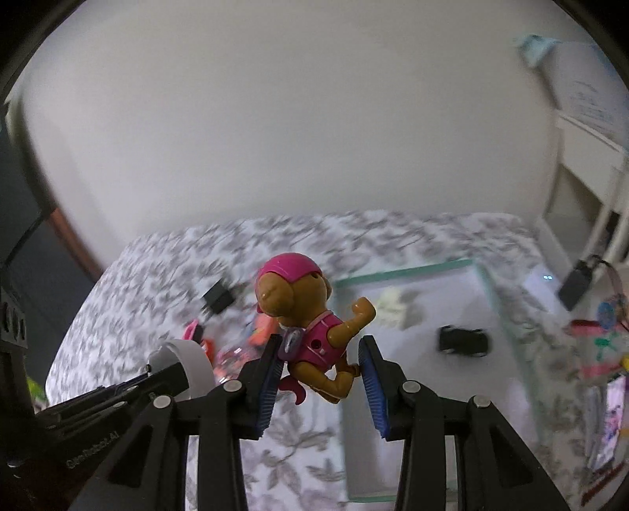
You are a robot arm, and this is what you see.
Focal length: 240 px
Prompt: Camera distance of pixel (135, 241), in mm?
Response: I'd say 752 millimetres.

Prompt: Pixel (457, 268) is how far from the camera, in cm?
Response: Pixel (457, 268) sits about 34.8 centimetres away.

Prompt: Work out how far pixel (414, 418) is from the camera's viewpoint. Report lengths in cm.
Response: About 6.2 centimetres from the camera.

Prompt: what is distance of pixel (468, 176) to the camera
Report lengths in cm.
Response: Around 41.9 centimetres.

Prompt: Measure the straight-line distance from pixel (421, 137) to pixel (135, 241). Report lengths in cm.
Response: 100.8 centimetres or so.

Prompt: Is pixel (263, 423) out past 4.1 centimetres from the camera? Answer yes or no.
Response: yes

